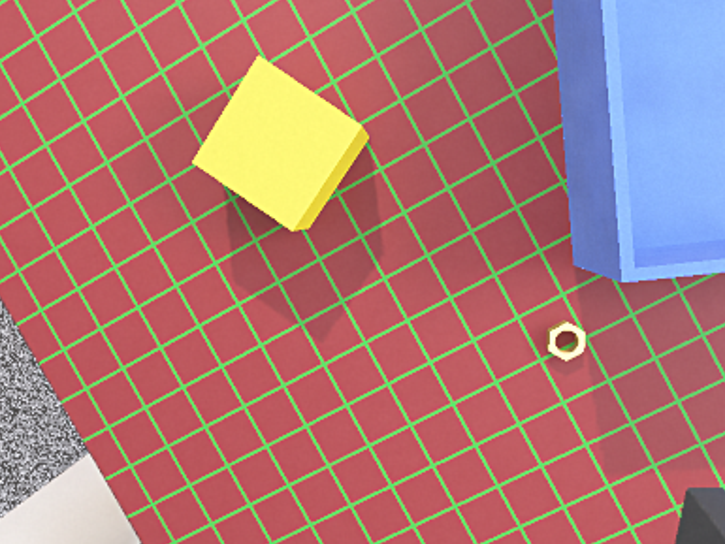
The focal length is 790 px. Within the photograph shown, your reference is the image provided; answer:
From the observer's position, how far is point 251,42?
31.2cm

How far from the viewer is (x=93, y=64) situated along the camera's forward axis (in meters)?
0.317

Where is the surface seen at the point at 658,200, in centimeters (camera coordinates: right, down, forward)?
(10.9, -2.6, 30.3)

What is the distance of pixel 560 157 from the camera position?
30.7cm

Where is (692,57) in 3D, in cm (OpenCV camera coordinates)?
(11.8, -7.7, 29.9)

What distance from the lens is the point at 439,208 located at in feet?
1.022

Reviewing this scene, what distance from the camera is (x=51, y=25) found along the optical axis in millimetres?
317

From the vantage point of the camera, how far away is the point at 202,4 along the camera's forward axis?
31.2 centimetres

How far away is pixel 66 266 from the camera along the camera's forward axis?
324 mm

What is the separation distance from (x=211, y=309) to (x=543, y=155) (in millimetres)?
143

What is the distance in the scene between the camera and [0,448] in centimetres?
77.8

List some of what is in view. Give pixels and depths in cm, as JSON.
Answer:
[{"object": "cube", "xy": [281, 145], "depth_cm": 27.1}, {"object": "nut", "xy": [573, 349], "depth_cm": 30.8}]
